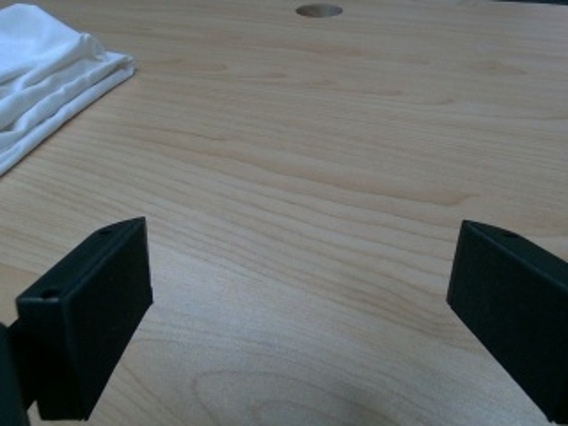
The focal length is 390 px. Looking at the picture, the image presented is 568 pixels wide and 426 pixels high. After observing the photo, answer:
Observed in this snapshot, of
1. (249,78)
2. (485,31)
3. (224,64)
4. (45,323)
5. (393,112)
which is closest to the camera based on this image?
(45,323)

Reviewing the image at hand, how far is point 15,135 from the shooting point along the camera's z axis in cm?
21.3

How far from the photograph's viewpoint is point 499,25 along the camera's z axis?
361mm

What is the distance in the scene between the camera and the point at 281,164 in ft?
0.679

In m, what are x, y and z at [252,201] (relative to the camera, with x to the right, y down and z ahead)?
(-0.015, -0.006, 0.185)

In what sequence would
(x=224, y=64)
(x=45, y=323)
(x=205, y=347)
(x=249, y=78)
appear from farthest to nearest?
(x=224, y=64) → (x=249, y=78) → (x=205, y=347) → (x=45, y=323)

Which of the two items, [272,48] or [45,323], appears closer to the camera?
[45,323]

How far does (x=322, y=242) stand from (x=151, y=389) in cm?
8.6

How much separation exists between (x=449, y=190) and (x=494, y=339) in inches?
4.61

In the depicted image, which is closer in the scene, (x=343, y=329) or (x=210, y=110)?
(x=343, y=329)

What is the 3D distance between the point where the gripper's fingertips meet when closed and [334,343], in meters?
0.045

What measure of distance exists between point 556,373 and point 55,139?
255mm

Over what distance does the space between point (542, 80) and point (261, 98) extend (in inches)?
7.73

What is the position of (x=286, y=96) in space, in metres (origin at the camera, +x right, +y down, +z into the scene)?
(0.001, -0.079, 0.264)

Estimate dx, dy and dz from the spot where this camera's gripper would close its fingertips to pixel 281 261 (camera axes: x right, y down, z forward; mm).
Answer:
(-4, 14, 45)

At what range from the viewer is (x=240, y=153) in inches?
8.44

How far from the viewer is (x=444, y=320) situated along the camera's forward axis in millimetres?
138

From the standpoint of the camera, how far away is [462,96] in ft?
0.856

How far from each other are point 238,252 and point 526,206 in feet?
0.436

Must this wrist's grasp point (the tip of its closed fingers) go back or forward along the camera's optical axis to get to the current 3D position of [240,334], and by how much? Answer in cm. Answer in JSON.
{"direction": "forward", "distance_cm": 2.1}

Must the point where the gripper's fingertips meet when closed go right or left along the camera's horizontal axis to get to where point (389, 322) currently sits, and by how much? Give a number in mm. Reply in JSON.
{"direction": "right", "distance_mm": 34}

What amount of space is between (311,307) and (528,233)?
0.101m

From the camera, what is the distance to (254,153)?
8.44 inches

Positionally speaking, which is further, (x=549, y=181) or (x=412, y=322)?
(x=549, y=181)

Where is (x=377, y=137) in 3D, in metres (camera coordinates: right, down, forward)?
(0.053, -0.043, 0.225)

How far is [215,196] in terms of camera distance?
0.615 feet

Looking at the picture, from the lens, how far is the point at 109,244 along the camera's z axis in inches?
3.11
